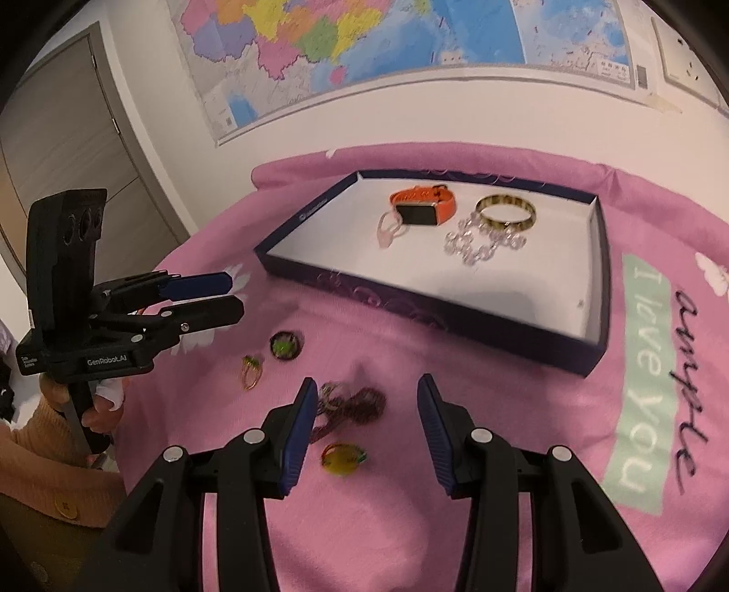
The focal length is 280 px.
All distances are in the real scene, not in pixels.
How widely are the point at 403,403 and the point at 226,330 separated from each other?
17.7 centimetres

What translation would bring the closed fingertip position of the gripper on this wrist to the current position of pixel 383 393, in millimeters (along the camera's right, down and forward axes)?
(9, 9, 27)

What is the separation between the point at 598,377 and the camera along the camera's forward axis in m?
0.12

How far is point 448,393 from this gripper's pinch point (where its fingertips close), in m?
0.05

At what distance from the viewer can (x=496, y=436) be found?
0.240ft

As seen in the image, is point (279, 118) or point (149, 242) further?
point (149, 242)

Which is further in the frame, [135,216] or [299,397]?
[135,216]

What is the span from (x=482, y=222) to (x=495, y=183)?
0.06 meters

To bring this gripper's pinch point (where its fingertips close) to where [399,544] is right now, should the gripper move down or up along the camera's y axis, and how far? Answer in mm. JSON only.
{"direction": "down", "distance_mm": 70}

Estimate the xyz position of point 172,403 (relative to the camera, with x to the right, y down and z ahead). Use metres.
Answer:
(-0.168, 0.077, 0.193)

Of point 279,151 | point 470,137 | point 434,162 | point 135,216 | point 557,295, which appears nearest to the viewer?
point 557,295

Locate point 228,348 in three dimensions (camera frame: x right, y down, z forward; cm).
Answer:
(-11.8, 2.8, 22.0)

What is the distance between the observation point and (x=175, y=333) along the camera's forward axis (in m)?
0.13

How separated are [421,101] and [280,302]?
0.32 meters

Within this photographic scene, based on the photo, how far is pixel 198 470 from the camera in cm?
6.2

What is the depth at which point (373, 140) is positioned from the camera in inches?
15.04

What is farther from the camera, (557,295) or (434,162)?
(434,162)

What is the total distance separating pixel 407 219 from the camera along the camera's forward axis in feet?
0.84

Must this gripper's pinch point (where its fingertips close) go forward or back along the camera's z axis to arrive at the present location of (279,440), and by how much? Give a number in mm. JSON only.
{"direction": "back", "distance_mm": 52}

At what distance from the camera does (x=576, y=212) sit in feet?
0.67

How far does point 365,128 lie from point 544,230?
1.049 feet

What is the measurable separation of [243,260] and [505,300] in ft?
0.95

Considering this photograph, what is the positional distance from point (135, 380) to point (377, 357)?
0.889ft

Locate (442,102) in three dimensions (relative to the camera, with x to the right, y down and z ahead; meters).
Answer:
(0.100, -0.278, 0.277)

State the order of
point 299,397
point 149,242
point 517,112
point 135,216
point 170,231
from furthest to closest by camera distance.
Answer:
point 170,231 → point 149,242 → point 135,216 → point 517,112 → point 299,397

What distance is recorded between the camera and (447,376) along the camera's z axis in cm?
15.2

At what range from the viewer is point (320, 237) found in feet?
0.97
